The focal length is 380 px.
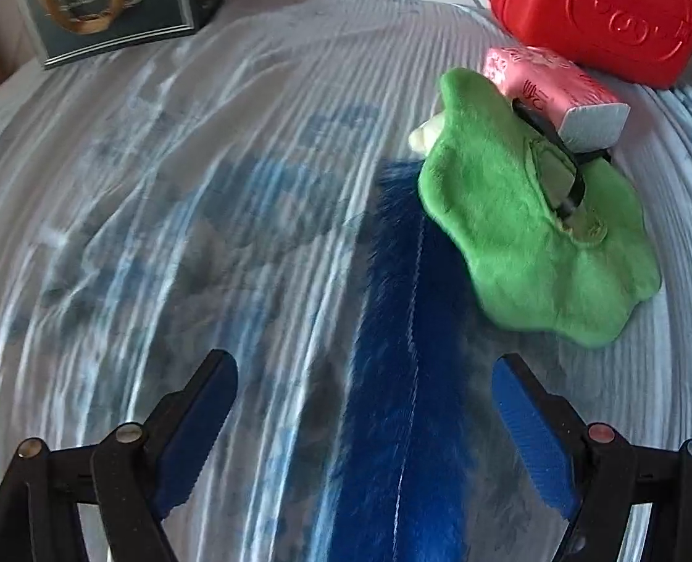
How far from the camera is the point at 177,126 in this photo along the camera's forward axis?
0.292 metres

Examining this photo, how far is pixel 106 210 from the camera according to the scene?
250 millimetres

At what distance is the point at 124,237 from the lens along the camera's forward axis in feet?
0.785

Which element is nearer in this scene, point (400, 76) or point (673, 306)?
point (673, 306)

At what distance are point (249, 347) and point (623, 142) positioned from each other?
400mm

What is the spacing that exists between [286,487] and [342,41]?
412 millimetres

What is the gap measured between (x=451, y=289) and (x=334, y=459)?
4.65 inches

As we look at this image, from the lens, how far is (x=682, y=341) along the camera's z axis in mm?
207

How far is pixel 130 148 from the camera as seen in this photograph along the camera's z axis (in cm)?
28.1

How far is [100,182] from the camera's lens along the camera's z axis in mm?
263

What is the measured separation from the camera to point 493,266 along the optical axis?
195mm

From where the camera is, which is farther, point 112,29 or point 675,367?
point 112,29

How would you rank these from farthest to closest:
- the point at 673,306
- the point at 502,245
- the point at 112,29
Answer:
the point at 112,29 → the point at 673,306 → the point at 502,245

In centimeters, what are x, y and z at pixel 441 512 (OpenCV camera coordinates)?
(4.3, 10.9, 15.1)

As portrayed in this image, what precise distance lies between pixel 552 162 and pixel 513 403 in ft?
0.641

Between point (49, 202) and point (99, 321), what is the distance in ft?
0.472

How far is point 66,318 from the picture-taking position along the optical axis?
21.1 cm

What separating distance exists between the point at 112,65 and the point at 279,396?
43.9 centimetres

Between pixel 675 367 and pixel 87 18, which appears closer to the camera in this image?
pixel 675 367

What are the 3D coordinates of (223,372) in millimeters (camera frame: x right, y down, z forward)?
(-37, 28, 110)

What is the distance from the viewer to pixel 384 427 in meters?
0.177

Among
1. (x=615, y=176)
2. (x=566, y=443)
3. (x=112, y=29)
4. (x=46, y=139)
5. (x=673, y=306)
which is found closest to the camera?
(x=566, y=443)

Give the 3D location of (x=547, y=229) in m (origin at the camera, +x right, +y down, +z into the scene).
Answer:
(0.115, -0.028, 0.194)
